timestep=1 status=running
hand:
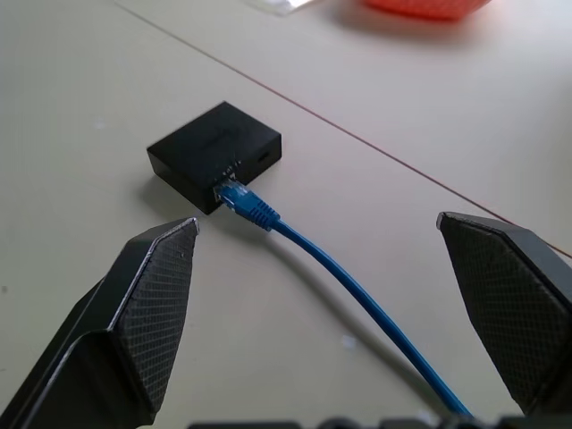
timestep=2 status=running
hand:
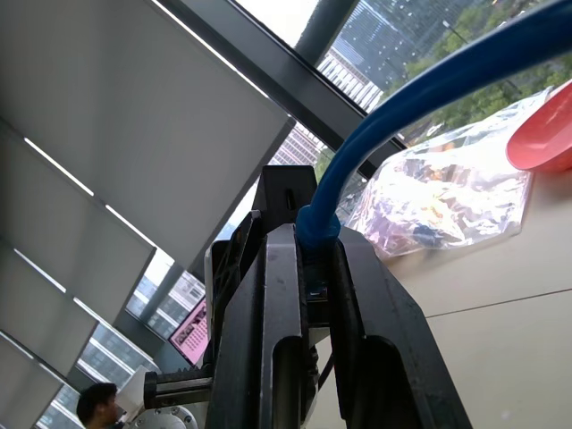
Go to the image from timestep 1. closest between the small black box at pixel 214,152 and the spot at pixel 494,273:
spot at pixel 494,273
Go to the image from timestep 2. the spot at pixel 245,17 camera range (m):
1.059
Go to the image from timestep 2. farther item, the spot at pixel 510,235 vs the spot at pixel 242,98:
spot at pixel 242,98
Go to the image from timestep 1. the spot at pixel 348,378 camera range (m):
0.127
